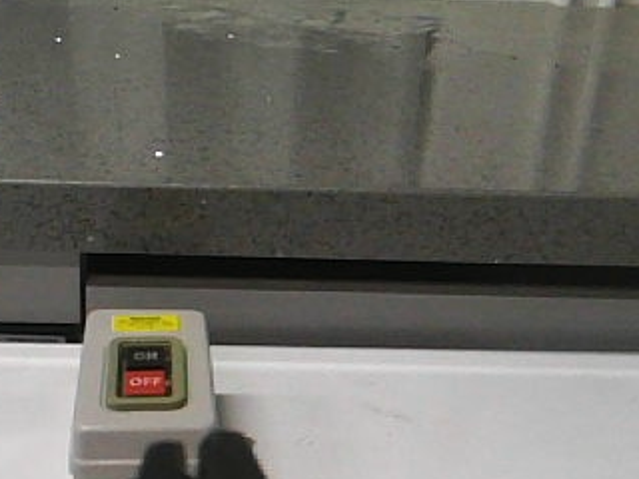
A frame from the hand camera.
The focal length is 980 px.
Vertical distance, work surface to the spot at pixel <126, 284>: 33 millimeters
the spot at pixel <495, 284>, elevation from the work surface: 37 millimeters
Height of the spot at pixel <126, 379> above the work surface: 52 millimeters
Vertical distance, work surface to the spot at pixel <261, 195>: 92 millimeters
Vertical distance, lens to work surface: 267 millimeters
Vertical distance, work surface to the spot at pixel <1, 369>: 0 millimeters
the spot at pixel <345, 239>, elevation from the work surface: 69 millimeters
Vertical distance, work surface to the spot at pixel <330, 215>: 83 millimeters
